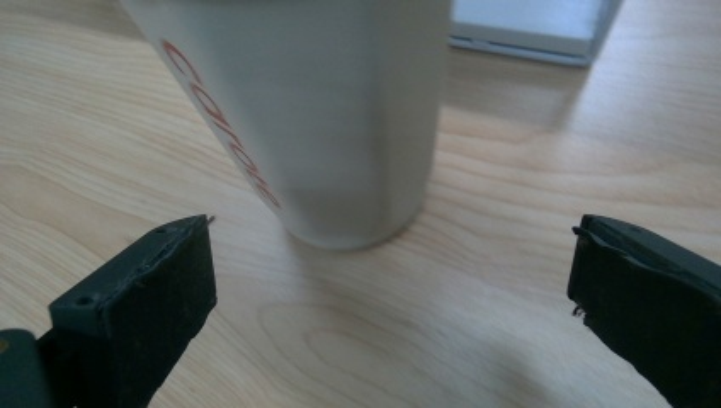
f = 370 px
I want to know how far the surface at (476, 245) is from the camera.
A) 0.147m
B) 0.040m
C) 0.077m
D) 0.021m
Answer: A)
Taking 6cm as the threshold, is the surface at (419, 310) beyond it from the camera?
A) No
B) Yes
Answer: B)
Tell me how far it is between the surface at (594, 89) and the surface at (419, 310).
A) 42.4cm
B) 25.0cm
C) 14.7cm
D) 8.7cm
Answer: C)
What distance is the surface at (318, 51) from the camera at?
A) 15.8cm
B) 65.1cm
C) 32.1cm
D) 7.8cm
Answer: D)
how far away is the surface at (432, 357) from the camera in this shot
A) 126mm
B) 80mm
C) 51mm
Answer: A)
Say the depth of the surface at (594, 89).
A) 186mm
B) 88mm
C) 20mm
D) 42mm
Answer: A)
